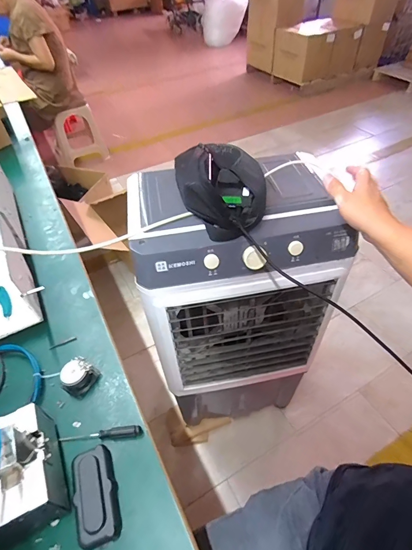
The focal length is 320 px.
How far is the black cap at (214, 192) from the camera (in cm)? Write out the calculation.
Edges: (222, 143), (222, 242)
True span across the view ≈ 18.2 cm
Apparent span = 242 - 143 = 99 px
Depth = focal length * true span / apparent span = 320 * 18.2 / 99 = 58.8 cm
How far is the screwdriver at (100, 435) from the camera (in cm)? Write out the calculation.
Edges: (59, 440), (143, 431)
True span across the view ≈ 12.3 cm
Apparent span = sqrt((143 - 59)^2 + (440 - 431)^2) = 84 px
Depth = focal length * true span / apparent span = 320 * 12.3 / 84 = 46.9 cm
